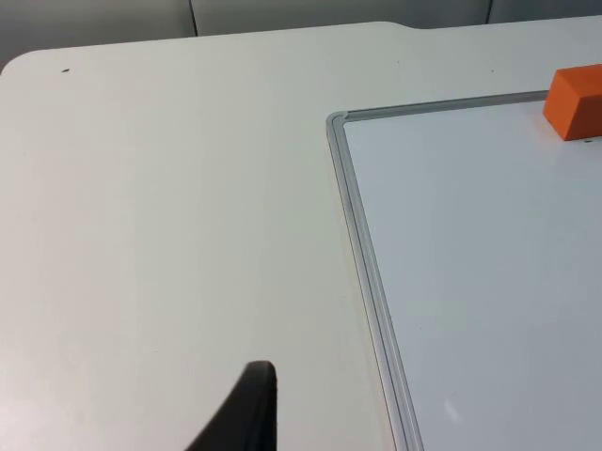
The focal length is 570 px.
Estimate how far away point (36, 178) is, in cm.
57.1
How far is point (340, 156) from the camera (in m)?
0.572
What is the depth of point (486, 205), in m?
0.518
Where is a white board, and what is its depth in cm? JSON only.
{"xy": [483, 206], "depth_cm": 51.7}
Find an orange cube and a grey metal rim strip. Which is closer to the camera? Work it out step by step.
Orange cube: pixel (574, 102), depth ≈ 53.7 cm
Grey metal rim strip: pixel (400, 409), depth ≈ 39.7 cm
Compare the depths: 39.7 < 53.7
Answer: grey metal rim strip
